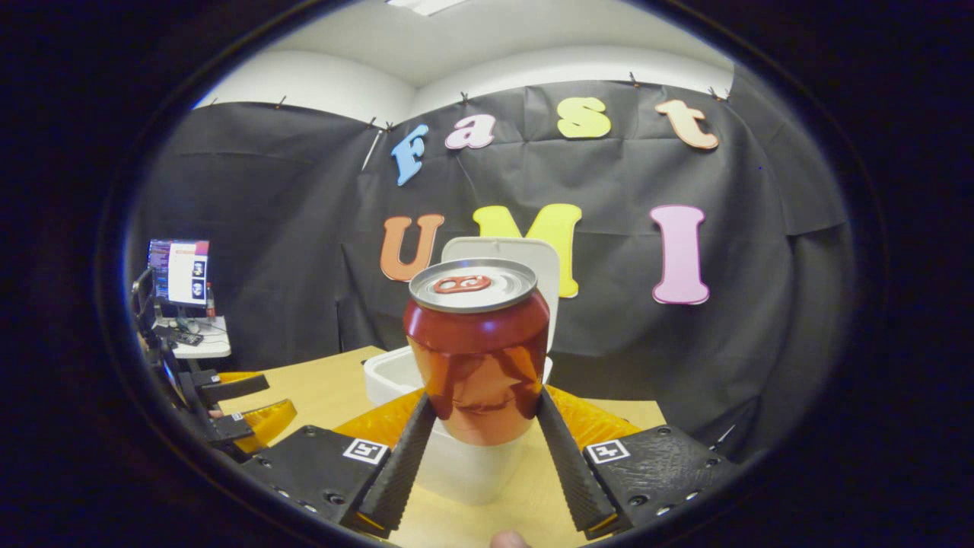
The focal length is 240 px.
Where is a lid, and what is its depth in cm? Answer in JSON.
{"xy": [478, 284], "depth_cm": 9.6}
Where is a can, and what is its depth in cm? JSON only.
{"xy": [475, 320], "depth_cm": 8.3}
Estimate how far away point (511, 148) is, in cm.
74.5
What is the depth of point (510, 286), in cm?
9.4
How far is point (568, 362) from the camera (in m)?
0.641
